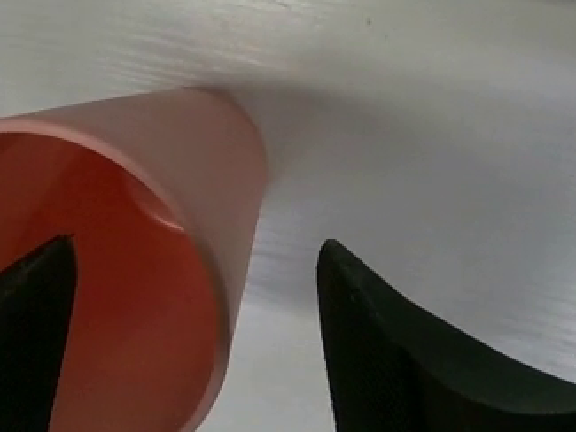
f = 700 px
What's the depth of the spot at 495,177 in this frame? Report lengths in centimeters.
26
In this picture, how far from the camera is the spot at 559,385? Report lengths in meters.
0.08
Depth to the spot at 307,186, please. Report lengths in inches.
11
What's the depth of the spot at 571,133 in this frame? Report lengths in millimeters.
248
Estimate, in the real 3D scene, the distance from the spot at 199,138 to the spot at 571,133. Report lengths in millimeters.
136
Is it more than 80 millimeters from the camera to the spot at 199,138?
yes
